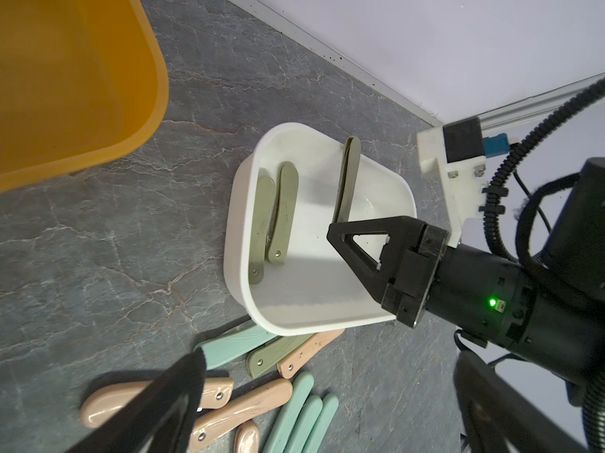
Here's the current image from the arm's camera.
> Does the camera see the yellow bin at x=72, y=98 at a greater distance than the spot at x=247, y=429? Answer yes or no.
no
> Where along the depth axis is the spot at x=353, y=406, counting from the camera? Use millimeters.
337mm
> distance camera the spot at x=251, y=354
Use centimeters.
24.7cm
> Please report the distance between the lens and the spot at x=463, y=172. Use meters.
0.176m
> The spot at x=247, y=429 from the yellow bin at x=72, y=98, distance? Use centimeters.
27.6cm
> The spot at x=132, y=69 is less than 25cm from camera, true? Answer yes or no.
yes
